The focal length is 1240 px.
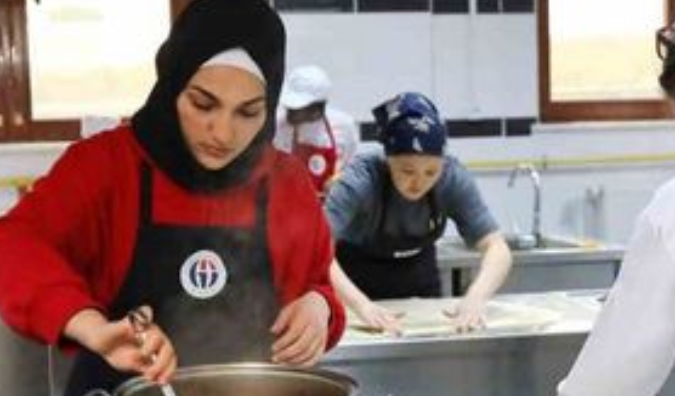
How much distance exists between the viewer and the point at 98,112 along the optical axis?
599 centimetres

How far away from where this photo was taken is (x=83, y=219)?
1.91 meters

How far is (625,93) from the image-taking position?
654 centimetres

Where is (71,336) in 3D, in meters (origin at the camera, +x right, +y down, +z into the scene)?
(-0.36, 0.19, 1.70)

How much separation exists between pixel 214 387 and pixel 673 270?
2.01 feet

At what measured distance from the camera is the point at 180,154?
6.29 ft

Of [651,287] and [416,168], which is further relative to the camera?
[416,168]

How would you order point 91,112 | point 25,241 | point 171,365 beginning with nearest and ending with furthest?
point 171,365 < point 25,241 < point 91,112

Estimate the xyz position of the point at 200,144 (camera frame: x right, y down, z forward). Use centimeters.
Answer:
(-21, -8, 189)

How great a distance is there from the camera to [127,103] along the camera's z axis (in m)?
6.12

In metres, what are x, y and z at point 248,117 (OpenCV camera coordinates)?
(-0.13, -0.12, 1.88)

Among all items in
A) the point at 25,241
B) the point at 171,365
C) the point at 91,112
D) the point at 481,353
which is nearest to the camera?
the point at 171,365

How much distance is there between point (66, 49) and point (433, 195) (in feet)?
9.32

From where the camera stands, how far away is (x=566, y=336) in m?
3.17

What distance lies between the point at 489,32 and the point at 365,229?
2.68 m

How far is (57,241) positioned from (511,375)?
1610 millimetres

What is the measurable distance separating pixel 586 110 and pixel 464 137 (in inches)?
29.0

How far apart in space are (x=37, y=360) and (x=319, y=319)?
109 cm

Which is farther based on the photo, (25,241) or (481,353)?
(481,353)

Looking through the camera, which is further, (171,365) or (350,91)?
(350,91)

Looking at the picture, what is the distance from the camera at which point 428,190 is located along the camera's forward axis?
3.59m

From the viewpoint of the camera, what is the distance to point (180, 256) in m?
1.96

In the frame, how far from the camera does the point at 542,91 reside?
636cm
